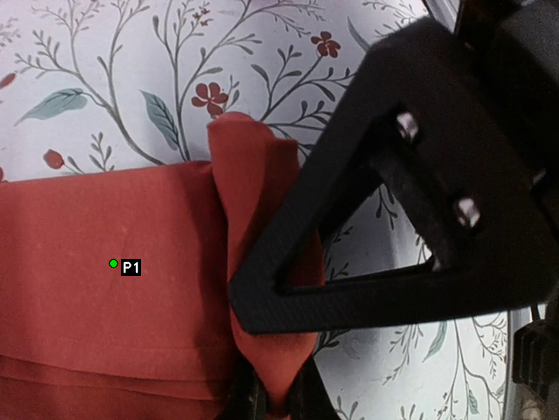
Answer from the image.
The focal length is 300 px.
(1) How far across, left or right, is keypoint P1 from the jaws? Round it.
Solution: 5 centimetres to the left
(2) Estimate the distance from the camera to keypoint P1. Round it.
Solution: approximately 9 centimetres
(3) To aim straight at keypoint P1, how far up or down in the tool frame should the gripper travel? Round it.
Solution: 3 centimetres up
